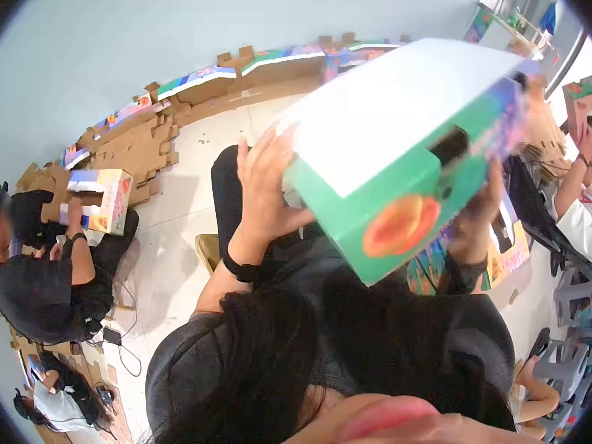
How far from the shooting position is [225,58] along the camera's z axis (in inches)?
40.58

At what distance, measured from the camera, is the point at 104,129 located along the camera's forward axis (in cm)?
108.1

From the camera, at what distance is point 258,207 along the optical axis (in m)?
0.257

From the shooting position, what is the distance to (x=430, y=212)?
0.161m

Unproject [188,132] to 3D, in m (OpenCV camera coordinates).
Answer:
(-0.664, -0.552, 1.209)

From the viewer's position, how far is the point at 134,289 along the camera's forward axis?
2.897ft

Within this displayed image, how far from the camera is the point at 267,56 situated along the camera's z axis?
1.033 metres

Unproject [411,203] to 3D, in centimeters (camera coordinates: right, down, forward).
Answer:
(7.9, -1.3, 14.2)

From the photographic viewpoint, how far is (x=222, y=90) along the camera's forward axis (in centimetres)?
122.2

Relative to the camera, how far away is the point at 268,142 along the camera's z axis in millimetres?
222

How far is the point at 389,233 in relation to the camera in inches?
5.95

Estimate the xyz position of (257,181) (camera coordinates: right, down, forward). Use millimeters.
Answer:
(-40, -43, 232)
